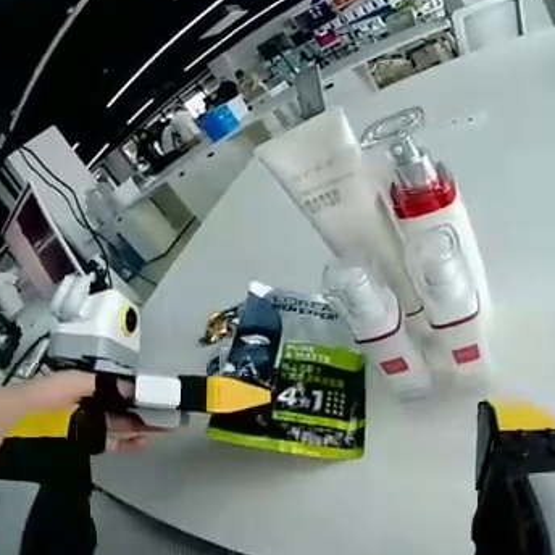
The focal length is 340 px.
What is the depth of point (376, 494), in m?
0.173
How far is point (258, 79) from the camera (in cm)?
462.1
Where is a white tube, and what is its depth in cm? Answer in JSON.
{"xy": [313, 162], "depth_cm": 19.0}
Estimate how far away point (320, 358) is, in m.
0.256
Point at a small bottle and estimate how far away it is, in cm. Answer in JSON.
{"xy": [371, 308], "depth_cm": 16.9}
